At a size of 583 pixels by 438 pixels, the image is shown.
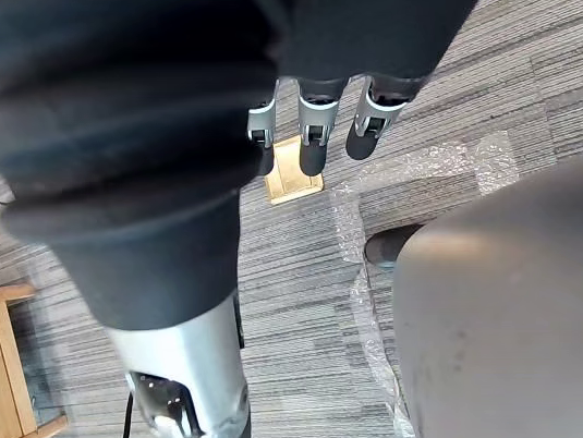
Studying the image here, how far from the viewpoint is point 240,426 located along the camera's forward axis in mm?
76

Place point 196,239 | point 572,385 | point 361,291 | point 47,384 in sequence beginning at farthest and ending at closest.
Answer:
point 47,384 > point 361,291 > point 572,385 > point 196,239

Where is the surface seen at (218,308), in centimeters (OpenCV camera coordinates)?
(-1.6, 1.9, 6.9)

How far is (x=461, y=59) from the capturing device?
571 millimetres

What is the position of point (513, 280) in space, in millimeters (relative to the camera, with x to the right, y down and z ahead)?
(85, 24, 131)

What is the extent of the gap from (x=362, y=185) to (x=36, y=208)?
59.1 centimetres

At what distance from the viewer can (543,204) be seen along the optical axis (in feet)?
0.454

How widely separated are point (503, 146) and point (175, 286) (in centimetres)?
61.6

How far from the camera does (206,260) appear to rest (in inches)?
2.47

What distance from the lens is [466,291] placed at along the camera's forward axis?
0.145 m

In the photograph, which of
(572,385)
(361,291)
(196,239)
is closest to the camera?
(196,239)

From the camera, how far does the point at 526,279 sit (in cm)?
12.8

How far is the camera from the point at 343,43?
0.072 meters

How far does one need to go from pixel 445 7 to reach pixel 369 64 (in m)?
0.017

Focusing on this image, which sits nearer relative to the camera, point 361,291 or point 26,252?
point 361,291

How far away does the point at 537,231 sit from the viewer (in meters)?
0.133

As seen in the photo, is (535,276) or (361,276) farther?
(361,276)

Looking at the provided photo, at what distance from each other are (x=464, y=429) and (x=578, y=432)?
0.130 ft

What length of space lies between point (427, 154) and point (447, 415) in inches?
20.02

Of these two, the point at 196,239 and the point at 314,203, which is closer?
the point at 196,239

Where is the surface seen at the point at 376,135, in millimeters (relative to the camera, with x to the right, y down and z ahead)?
(39, -39, 162)

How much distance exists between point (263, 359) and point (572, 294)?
2.066ft

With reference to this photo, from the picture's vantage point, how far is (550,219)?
132 millimetres
